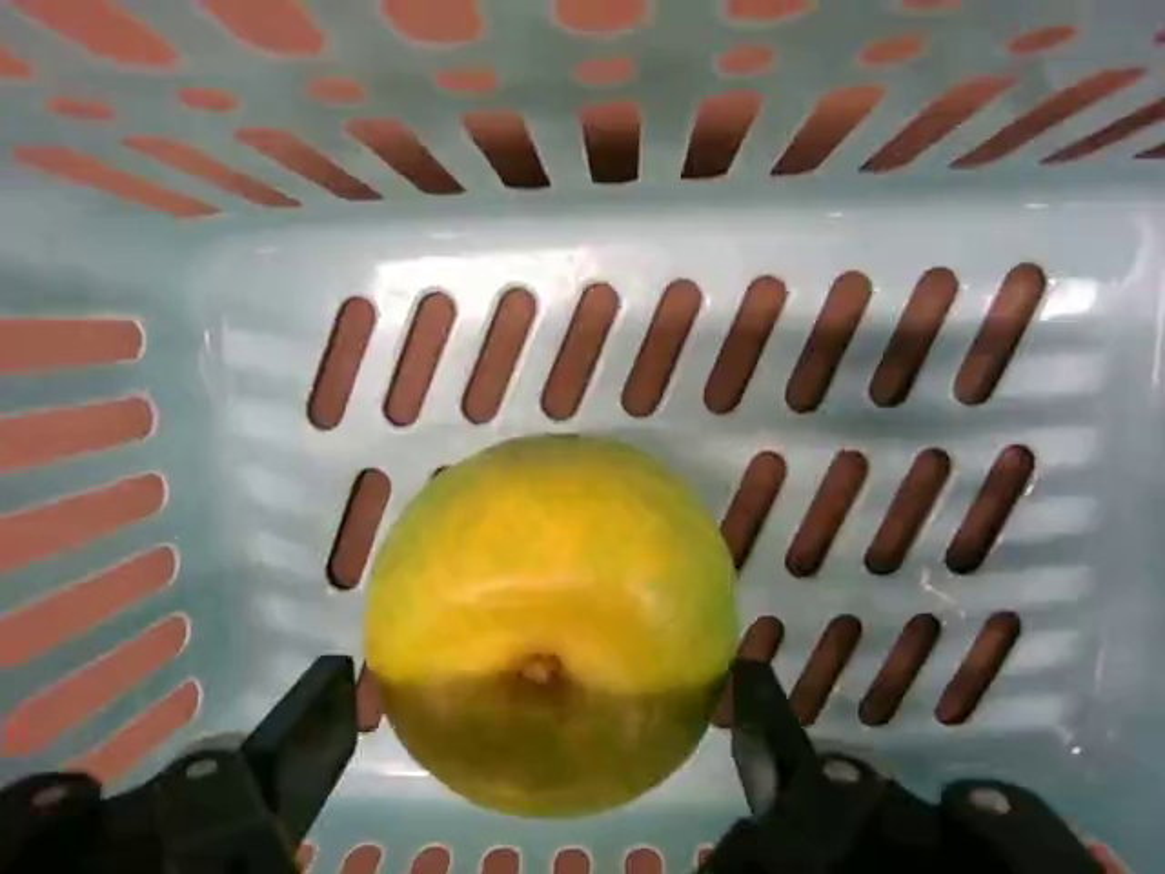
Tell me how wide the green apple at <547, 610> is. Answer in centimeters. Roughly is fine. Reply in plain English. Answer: The width across the green apple at <547, 610> works out to 7 centimeters.
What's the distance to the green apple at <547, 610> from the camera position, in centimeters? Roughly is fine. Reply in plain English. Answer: The distance from the camera to the green apple at <547, 610> is 12 centimeters.
